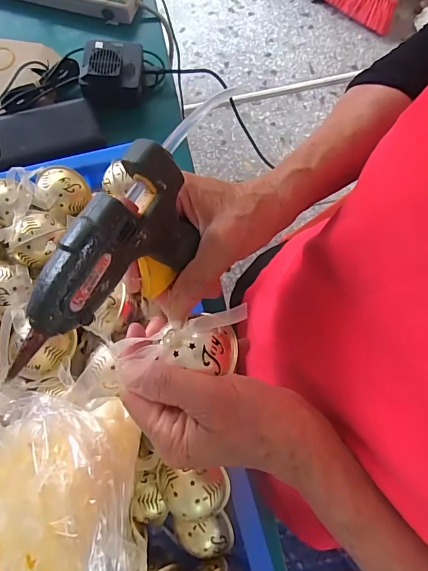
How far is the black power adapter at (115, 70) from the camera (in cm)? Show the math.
Edges: (111, 41), (111, 107)
Physical size ≈ 8.7 cm
Apparent size = 107 - 41 = 66 px
Focal length ≈ 400 px
Depth = focal length · physical size / apparent size = 400 · 8.7 / 66 = 52.7 cm
